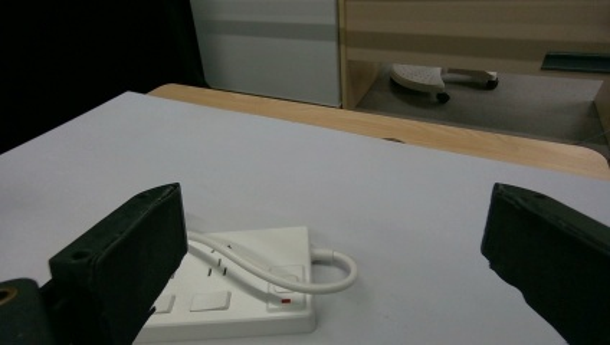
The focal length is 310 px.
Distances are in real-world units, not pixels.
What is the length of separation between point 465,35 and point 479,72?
0.69 metres

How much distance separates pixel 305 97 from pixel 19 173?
135.7cm

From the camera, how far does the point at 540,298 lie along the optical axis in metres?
0.07

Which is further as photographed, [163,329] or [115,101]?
[115,101]

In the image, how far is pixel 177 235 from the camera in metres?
0.09

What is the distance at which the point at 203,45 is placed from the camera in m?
1.73

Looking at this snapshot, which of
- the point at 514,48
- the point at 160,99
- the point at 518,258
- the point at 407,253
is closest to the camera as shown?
the point at 518,258

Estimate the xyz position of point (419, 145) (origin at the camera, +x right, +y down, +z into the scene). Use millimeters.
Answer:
(161, -38, 435)

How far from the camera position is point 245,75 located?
1741mm

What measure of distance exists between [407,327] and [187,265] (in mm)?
181

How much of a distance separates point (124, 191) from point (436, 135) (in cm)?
42.7

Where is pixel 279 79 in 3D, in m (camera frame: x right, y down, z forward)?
(-0.128, -0.500, 1.666)

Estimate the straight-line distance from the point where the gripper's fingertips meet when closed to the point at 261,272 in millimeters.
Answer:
127

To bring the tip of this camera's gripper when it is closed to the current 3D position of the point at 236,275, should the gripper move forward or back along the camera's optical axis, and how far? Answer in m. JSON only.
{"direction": "forward", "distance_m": 0.138}

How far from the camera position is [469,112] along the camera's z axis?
1594mm

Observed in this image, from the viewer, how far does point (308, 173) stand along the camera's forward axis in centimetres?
38.3

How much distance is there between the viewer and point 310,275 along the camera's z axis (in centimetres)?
24.4

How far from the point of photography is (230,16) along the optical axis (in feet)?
5.14

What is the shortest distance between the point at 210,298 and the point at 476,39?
1.38 metres

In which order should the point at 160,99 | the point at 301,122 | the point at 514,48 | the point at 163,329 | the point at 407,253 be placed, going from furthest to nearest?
the point at 514,48
the point at 160,99
the point at 301,122
the point at 407,253
the point at 163,329

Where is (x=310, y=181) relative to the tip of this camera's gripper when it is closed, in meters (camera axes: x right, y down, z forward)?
(-0.002, 0.002, 0.257)

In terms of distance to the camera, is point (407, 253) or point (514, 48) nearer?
point (407, 253)

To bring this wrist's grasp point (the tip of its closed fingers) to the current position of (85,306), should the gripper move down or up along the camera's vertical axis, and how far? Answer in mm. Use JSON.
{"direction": "down", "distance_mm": 17}

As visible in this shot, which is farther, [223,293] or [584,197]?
[584,197]

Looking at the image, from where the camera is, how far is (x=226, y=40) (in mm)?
1659

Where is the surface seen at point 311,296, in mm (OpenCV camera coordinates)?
(6, 91, 231)

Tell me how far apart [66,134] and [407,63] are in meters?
1.28
